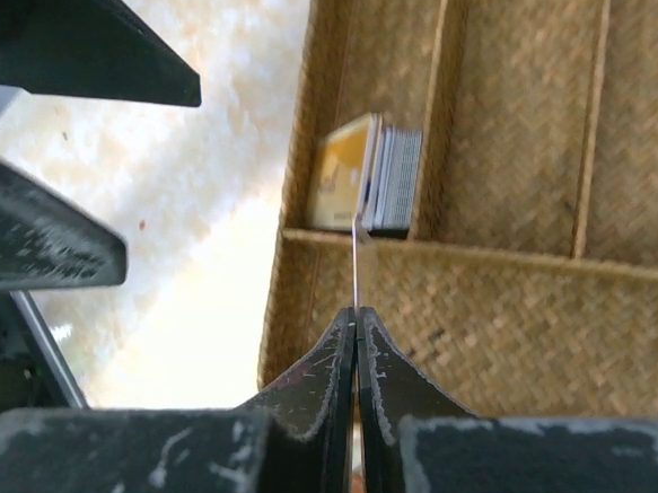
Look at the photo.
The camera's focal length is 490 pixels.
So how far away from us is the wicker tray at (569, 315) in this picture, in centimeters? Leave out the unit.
27.3

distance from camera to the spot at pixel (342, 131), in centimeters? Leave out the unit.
28.8

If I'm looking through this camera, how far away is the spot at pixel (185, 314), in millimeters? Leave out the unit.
385

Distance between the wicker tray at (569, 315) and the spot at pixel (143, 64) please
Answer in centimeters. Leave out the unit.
24.8

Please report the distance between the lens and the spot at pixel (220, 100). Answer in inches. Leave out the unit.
15.7

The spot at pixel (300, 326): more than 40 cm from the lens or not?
No

